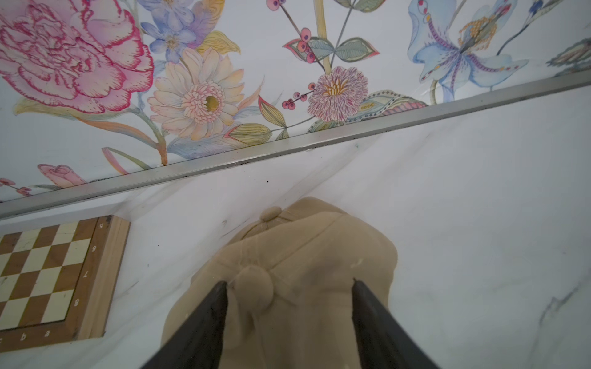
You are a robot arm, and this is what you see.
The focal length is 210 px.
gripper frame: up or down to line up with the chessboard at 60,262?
down
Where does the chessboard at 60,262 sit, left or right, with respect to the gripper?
left
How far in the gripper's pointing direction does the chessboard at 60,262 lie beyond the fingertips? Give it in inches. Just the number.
3.9
